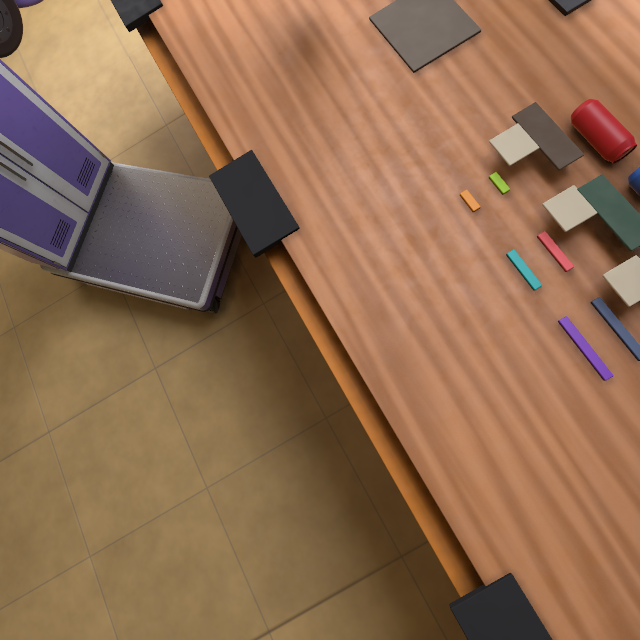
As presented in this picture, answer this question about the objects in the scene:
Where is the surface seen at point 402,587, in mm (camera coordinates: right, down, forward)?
(273, 885, 1360)

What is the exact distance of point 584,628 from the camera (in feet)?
2.176

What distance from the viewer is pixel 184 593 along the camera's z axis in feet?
4.821

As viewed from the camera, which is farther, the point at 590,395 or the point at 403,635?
the point at 403,635

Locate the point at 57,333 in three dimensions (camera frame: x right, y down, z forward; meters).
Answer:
(-1.150, 0.059, 1.801)

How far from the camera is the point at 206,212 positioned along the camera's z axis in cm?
159.1

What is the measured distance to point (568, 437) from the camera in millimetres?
729

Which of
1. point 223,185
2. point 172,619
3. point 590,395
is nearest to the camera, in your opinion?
point 590,395

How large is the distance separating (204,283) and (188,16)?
0.803 meters

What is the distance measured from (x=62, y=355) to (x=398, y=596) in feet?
5.315

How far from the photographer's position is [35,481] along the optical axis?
5.451ft

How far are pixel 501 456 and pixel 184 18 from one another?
4.326 feet

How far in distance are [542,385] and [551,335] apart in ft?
0.316

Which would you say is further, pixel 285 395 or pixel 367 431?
pixel 285 395

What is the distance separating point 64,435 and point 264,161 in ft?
4.730

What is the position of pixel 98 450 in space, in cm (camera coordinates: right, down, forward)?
(-88.8, 52.3, 164.6)

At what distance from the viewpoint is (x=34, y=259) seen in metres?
1.504

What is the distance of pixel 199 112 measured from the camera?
109.1 cm

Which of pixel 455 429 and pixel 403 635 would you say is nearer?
pixel 455 429

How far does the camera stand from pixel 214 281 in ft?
5.101

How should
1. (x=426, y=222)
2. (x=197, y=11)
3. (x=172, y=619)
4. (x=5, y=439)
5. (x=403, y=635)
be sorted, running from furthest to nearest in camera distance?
(x=5, y=439) → (x=172, y=619) → (x=403, y=635) → (x=197, y=11) → (x=426, y=222)

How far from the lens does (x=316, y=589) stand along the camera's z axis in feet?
4.597

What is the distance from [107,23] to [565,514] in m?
2.865
